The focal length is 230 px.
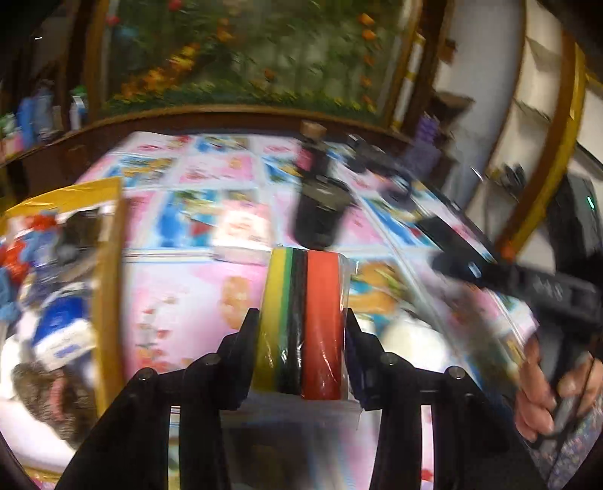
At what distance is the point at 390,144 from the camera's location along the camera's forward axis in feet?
4.40

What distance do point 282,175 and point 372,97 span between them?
1285 millimetres

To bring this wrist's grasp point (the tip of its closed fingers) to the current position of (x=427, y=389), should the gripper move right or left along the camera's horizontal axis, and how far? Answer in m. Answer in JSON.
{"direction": "right", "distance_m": 0.045}

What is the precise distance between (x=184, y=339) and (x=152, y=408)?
111mm

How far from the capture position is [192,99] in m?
0.96

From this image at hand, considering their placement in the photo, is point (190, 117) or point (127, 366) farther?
point (190, 117)

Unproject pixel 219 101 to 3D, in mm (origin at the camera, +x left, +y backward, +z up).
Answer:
(447, -1027, 837)

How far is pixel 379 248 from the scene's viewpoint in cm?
28.0

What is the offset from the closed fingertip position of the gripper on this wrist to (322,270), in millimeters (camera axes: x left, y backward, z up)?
(-13, -1, 25)

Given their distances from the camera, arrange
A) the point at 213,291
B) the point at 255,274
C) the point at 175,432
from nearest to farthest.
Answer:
the point at 175,432, the point at 213,291, the point at 255,274

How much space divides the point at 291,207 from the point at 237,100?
113.0cm

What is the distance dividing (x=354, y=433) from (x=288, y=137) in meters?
0.65

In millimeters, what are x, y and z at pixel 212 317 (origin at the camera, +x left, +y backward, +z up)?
(70, -171, -52)

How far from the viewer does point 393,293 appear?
0.743 feet

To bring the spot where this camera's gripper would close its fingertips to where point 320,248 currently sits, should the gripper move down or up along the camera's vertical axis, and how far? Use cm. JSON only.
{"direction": "up", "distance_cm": 4.0}

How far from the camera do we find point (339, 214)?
8.93 inches

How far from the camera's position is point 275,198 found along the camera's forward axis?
0.32 meters

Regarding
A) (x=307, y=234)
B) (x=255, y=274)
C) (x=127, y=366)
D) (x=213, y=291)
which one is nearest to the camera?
(x=127, y=366)

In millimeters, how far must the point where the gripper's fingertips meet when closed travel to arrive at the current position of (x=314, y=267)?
28

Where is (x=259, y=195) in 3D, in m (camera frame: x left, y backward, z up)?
(0.059, -0.319, 0.082)

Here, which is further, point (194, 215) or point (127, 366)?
point (194, 215)

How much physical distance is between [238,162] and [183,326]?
0.33m

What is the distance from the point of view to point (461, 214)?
1.389ft

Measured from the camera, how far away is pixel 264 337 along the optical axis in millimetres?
105

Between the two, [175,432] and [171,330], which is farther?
[171,330]

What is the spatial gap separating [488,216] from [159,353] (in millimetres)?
1602

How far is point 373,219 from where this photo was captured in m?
0.33
